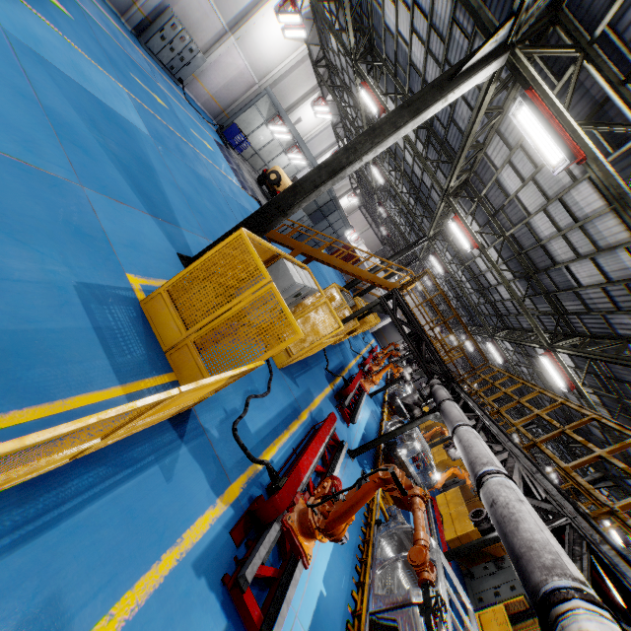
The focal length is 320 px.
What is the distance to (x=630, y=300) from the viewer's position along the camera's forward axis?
869 centimetres

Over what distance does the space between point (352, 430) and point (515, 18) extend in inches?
462

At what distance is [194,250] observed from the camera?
27.7 ft

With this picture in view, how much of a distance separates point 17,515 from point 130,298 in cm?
335

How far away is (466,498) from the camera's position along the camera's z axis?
1884cm

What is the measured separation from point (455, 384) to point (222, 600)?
9.53m

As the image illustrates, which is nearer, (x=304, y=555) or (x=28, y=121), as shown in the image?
(x=304, y=555)

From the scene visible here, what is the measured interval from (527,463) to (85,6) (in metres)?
19.2

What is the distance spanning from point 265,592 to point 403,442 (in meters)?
8.43

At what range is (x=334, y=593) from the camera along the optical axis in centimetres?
580

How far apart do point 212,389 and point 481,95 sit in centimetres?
889

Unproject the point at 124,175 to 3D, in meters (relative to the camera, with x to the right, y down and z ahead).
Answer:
(-4.45, -3.25, 7.36)

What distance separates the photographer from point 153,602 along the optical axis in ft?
10.5

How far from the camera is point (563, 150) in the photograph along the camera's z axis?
18.9 feet

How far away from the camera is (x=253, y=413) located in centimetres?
668

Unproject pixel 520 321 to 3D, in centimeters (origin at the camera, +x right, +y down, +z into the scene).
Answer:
(1129, 35, 1741)

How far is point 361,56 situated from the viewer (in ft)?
47.4

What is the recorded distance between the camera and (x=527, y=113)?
19.9 feet

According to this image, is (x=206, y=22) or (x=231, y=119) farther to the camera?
(x=231, y=119)

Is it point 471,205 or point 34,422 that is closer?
point 34,422

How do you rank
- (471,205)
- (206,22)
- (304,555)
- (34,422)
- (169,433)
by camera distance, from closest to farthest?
(34,422)
(169,433)
(304,555)
(471,205)
(206,22)

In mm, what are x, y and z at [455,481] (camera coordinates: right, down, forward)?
(9762, 11543, 21922)

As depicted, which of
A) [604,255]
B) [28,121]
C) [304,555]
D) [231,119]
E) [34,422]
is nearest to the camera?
[34,422]
